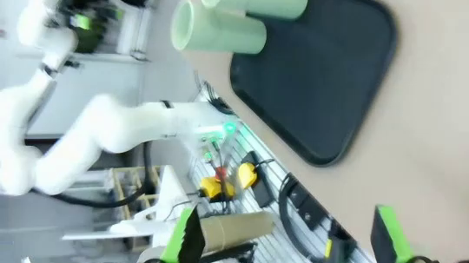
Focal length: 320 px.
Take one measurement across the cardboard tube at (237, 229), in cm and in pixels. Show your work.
True size ~ 7.6 cm
Edge pixels: (235, 214), (240, 244)
Size in pixels = sqrt((240 - 235)**2 + (244 - 214)**2) = 30 px
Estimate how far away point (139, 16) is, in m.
3.808
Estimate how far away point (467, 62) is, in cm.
30.6
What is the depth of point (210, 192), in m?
0.912
